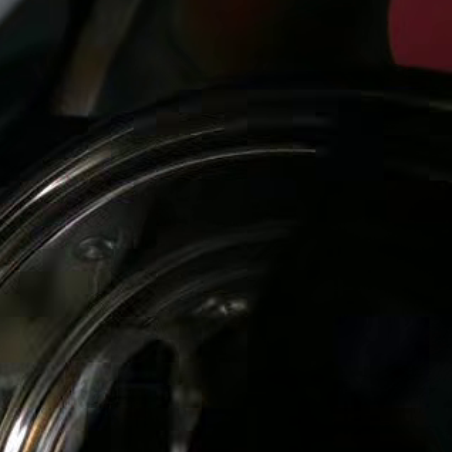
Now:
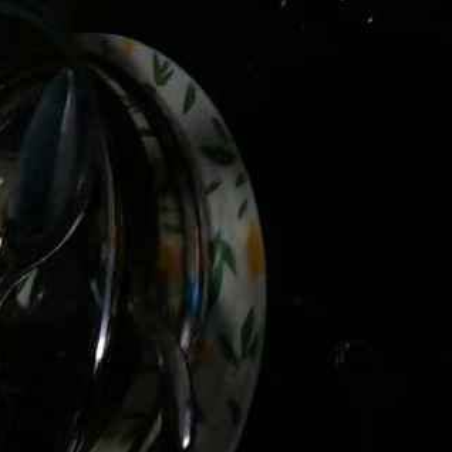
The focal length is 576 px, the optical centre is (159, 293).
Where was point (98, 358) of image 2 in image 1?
out of view
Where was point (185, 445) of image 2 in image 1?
out of view
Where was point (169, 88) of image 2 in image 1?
out of view
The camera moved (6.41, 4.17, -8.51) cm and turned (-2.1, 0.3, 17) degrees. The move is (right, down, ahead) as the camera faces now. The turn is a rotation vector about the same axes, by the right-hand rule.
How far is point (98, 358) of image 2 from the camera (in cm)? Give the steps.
Same point in image 1: out of view, so can't triangulate
Depth by eye ≈ 10.5 cm
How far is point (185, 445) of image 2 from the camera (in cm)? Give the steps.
Same point in image 1: out of view, so can't triangulate
Depth by eye ≈ 11.0 cm
